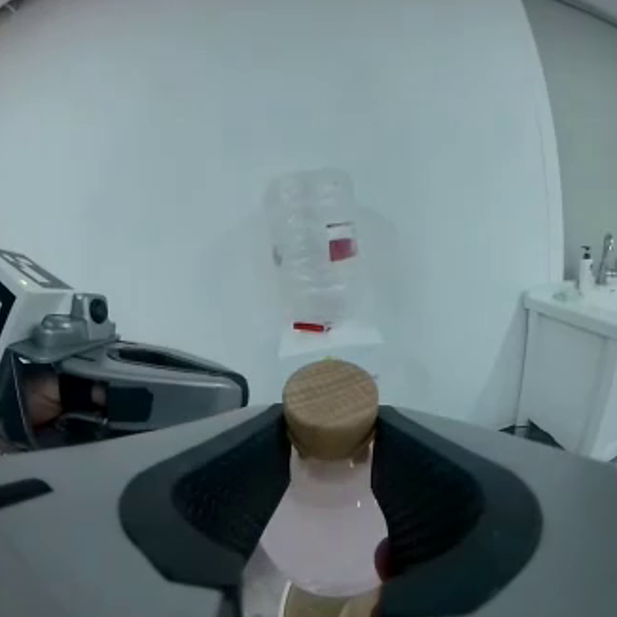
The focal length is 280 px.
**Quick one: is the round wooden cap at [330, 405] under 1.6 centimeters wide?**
No

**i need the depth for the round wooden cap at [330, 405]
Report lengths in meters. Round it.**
Approx. 0.09 meters

